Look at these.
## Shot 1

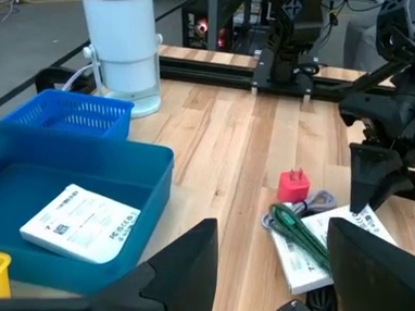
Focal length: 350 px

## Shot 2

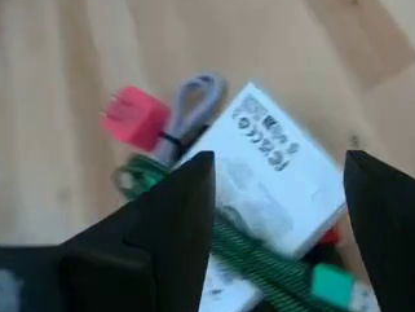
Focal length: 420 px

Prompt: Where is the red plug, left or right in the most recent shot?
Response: Left.

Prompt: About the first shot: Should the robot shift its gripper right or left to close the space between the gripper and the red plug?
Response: Right.

